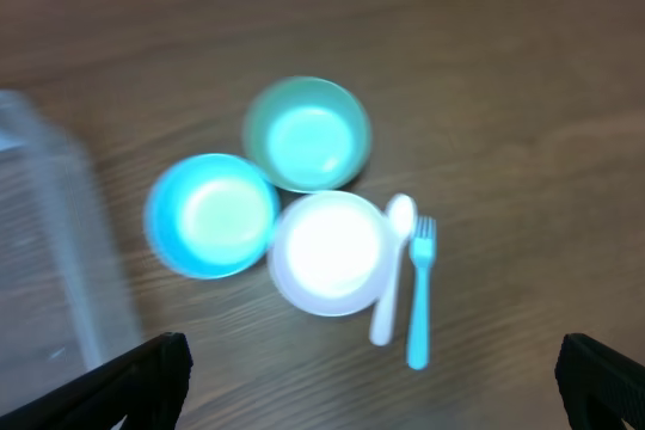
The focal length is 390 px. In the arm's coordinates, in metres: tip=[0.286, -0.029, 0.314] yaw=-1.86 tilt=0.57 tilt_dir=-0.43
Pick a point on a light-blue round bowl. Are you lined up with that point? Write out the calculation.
Light-blue round bowl: at (212, 207)
Spot straight below the gripper: (339, 288)
Offset right in the image ≈ -0.140 m
Offset up in the image ≈ 0.084 m
Image right, in the arm's axes = (cos(yaw), sin(yaw)) = (cos(-1.86), sin(-1.86)) = (-0.285, -0.958)
Image up, in the arm's axes = (-sin(yaw), cos(yaw)) = (0.958, -0.285)
Move = offset right * image right + offset up * image up = -0.140 * (-0.285, -0.958) + 0.084 * (0.958, -0.285) = (0.120, 0.110) m
New position = tip + move = (0.286, -0.029) + (0.120, 0.110) = (0.406, 0.081) m
Length of the move = sqrt(0.120^2 + 0.110^2) = 0.163 m
Lined up (within 0.02 m)? 0.163 >= 0.02, so no
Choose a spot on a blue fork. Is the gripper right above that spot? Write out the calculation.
Blue fork: at (424, 237)
Spot straight below the gripper: (339, 288)
Offset right in the image ≈ 0.091 m
Offset up in the image ≈ 0.055 m
Image right, in the arm's axes = (cos(yaw), sin(yaw)) = (cos(-1.86), sin(-1.86)) = (-0.285, -0.958)
Image up, in the arm's axes = (-sin(yaw), cos(yaw)) = (0.958, -0.285)
Move = offset right * image right + offset up * image up = 0.091 * (-0.285, -0.958) + 0.055 * (0.958, -0.285) = (0.027, -0.103) m
New position = tip + move = (0.286, -0.029) + (0.027, -0.103) = (0.313, -0.132) m
Length of the move = sqrt(0.027^2 + (-0.103)^2) = 0.106 m
Lined up (within 0.02 m)? 0.106 >= 0.02, so no
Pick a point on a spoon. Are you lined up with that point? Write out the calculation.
Spoon: at (400, 208)
Spot straight below the gripper: (339, 288)
Offset right in the image ≈ 0.064 m
Offset up in the image ≈ 0.086 m
Image right, in the arm's axes = (cos(yaw), sin(yaw)) = (cos(-1.86), sin(-1.86)) = (-0.285, -0.958)
Image up, in the arm's axes = (-sin(yaw), cos(yaw)) = (0.958, -0.285)
Move = offset right * image right + offset up * image up = 0.064 * (-0.285, -0.958) + 0.086 * (0.958, -0.285) = (0.064, -0.086) m
New position = tip + move = (0.286, -0.029) + (0.064, -0.086) = (0.350, -0.115) m
Length of the move = sqrt(0.064^2 + (-0.086)^2) = 0.107 m
Lined up (within 0.02 m)? 0.107 >= 0.02, so no
